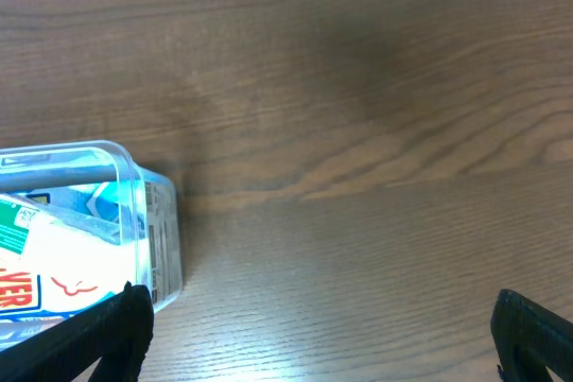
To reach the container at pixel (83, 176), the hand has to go left.
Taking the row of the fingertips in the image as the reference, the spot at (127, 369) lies below it.
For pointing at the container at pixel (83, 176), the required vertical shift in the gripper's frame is down.
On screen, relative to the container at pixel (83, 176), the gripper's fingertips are lower.
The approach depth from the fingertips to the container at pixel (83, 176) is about 177 millimetres.
